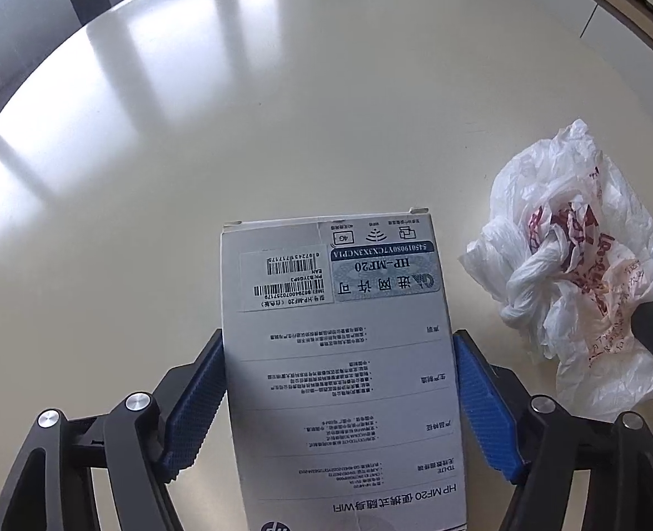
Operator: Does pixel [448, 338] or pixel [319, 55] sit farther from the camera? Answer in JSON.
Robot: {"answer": "pixel [319, 55]"}
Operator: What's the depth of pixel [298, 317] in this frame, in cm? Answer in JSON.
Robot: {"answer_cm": 10.7}
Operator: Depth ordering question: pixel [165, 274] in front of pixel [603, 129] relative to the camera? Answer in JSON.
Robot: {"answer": true}
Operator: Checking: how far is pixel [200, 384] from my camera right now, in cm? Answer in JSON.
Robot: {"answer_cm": 8.7}
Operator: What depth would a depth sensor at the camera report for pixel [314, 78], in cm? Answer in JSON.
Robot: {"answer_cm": 21.9}
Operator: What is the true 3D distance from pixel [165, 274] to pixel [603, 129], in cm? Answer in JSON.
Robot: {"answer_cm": 35.0}
